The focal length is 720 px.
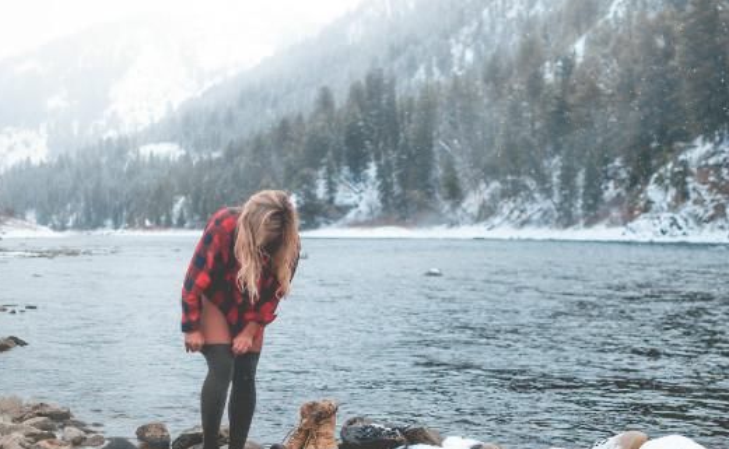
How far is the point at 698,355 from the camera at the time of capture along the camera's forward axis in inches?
589

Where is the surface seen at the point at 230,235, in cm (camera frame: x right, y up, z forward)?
(-112, -9, 599)

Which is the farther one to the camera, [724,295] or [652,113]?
[652,113]

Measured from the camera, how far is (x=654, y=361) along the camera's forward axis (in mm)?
14516

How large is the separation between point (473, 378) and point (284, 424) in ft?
14.2

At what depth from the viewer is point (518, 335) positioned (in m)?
18.2

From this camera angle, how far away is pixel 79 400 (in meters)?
11.6

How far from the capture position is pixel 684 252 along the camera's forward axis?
1918 inches

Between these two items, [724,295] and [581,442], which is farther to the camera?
[724,295]

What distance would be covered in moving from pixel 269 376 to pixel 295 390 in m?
1.34

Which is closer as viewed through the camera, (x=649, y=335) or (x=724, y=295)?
(x=649, y=335)

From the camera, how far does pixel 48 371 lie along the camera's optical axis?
45.6 ft

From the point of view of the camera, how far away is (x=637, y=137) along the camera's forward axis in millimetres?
75372

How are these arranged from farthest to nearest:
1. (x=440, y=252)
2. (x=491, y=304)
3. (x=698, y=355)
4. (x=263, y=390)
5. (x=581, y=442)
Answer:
(x=440, y=252), (x=491, y=304), (x=698, y=355), (x=263, y=390), (x=581, y=442)

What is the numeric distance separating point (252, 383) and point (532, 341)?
11.9 m

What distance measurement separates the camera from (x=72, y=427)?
9.53 m

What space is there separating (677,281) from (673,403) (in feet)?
66.9

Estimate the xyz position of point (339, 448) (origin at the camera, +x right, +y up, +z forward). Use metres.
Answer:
(-0.29, -2.59, 8.30)

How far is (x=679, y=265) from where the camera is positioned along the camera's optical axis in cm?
3820

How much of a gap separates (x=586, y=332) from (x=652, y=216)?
176 ft

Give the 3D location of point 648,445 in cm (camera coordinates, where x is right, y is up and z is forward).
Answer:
(260, -202, 656)

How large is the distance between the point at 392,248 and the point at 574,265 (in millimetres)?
29427

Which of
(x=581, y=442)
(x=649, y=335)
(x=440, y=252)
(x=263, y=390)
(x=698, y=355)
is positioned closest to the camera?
(x=581, y=442)
